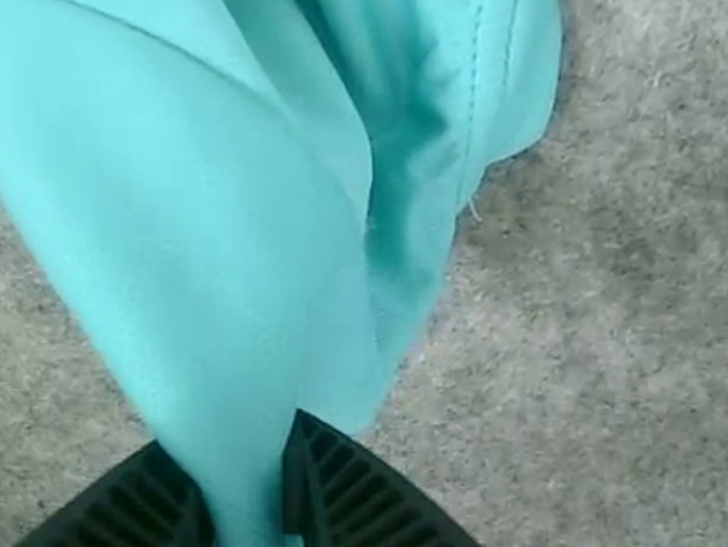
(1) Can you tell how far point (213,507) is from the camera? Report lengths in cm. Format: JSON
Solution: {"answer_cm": 11.8}
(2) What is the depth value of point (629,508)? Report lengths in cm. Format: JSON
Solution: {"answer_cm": 23.8}
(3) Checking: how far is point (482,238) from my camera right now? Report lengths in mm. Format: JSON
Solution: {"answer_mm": 203}
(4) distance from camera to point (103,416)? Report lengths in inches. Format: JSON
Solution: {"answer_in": 8.7}
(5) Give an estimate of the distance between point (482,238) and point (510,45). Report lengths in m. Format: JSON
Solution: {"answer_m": 0.051}
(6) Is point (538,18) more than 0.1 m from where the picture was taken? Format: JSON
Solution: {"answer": true}
